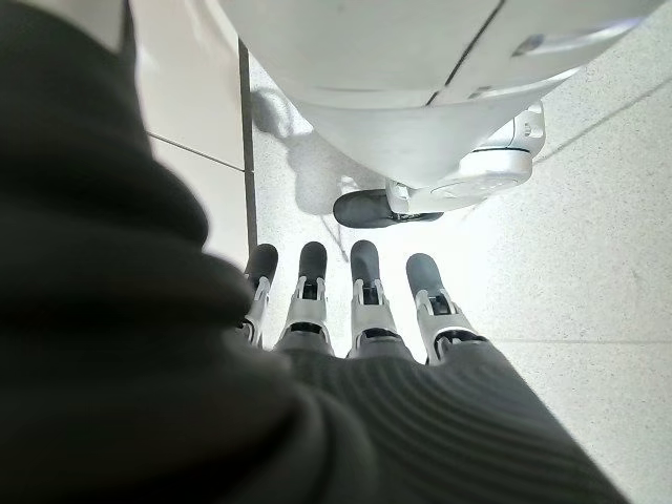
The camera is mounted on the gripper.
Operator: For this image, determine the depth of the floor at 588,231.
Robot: 495 mm.
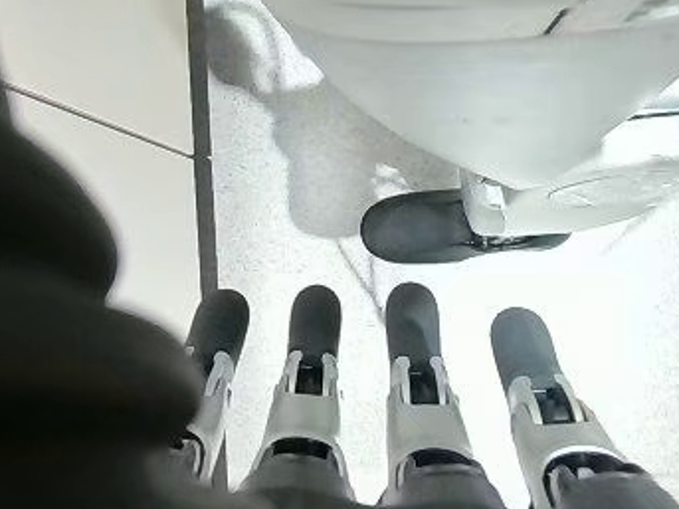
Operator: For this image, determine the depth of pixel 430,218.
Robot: 525 mm.
